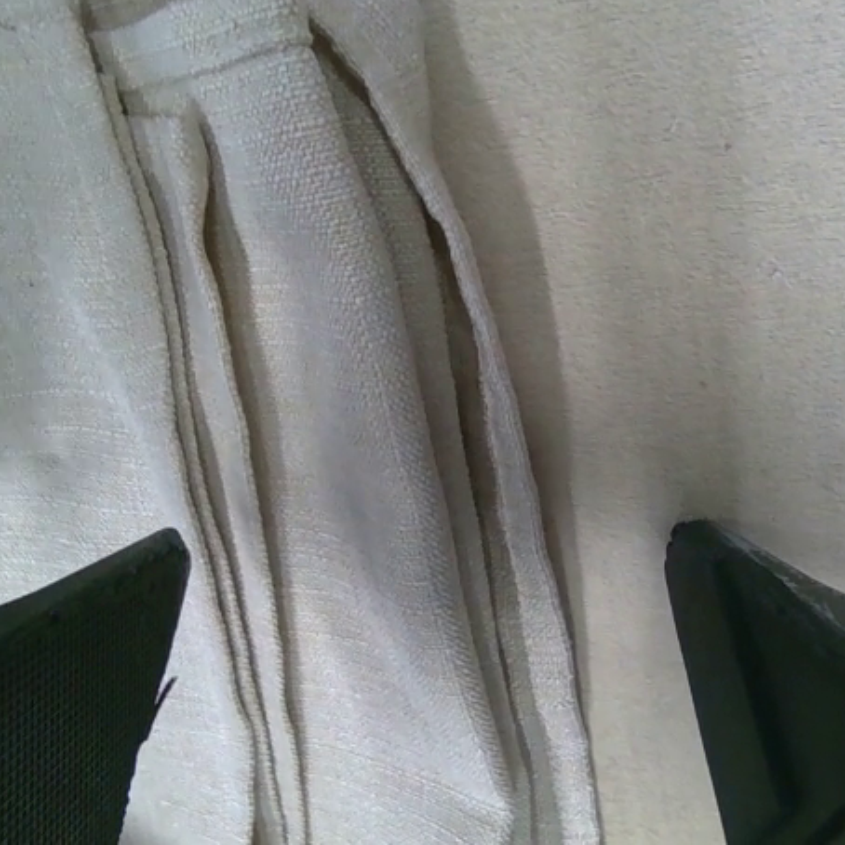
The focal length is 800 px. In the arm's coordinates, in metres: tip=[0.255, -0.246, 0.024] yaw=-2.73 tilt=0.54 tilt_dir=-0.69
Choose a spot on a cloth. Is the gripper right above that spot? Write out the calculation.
Cloth: at (93, 179)
Going straight down, the gripper lands at: (445, 531)
Error right in the picture ≈ -0.066 m
Error up in the picture ≈ 0.063 m
Picture right, in the arm's axes = (cos(yaw), sin(yaw)) = (cos(-2.73), sin(-2.73)) = (-0.916, -0.400)
Picture up, in the arm's axes = (-sin(yaw), cos(yaw)) = (0.400, -0.916)
Move = error right × picture right + error up × picture up = -0.066 × (-0.916, -0.400) + 0.063 × (0.400, -0.916) = (0.086, -0.031) m
Target = tip + move = (0.255, -0.246) + (0.086, -0.031) = (0.341, -0.277) m
Distance to move = √(0.086² + (-0.031)²) = 0.091 m
Lined up (within 0.02 m)? 0.091 ≥ 0.02, so no
